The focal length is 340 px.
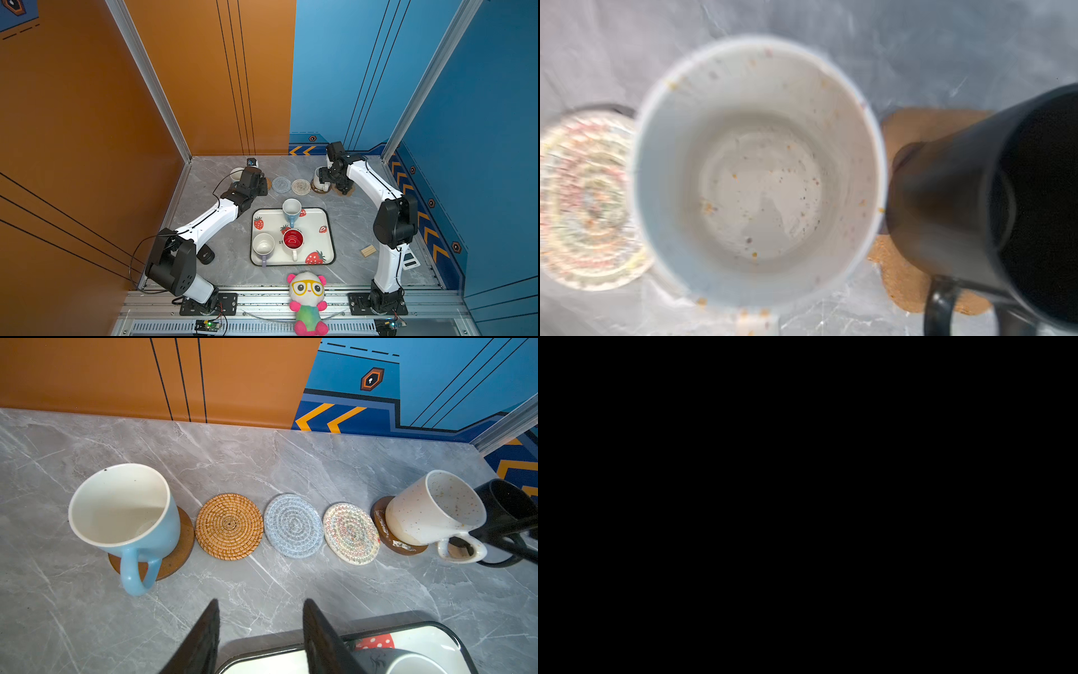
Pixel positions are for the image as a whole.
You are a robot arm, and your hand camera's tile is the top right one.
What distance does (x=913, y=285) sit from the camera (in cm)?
22.1

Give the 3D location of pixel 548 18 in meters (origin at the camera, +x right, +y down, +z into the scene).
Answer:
(-0.172, -0.092, 0.216)

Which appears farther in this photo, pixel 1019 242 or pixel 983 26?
pixel 983 26

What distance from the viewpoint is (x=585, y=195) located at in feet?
0.66

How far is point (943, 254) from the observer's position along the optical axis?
0.528 ft

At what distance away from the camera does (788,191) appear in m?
0.20

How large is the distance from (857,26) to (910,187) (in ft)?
0.36

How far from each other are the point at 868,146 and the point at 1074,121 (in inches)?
3.56

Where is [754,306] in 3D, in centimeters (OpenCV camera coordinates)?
(-2.0, 4.5, 11.4)

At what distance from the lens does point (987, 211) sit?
12.7 cm

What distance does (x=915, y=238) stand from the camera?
0.19 meters

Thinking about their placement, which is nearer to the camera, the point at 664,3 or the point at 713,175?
the point at 713,175

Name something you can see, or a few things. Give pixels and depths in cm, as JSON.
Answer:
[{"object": "paw-print coaster", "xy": [908, 278], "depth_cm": 22.1}]

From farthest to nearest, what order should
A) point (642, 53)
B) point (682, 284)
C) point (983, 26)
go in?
point (983, 26) > point (642, 53) > point (682, 284)

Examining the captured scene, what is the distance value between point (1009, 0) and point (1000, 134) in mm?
163

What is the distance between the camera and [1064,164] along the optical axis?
18.2 centimetres

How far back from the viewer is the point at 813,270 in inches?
5.08

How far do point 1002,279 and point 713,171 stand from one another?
14.6 cm
